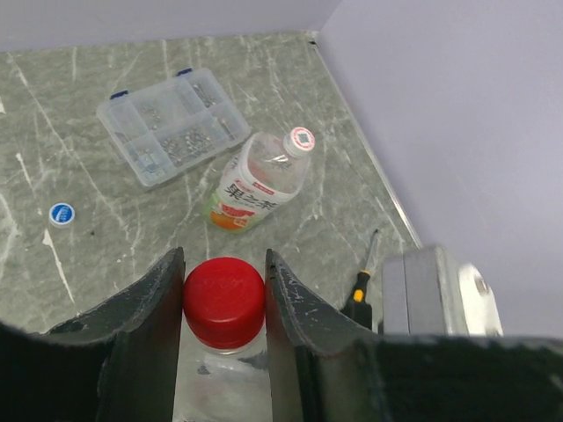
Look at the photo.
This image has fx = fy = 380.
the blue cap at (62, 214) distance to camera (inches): 19
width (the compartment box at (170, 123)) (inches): 5
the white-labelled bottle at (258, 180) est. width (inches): 3
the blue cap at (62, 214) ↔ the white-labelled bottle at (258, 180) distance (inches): 10
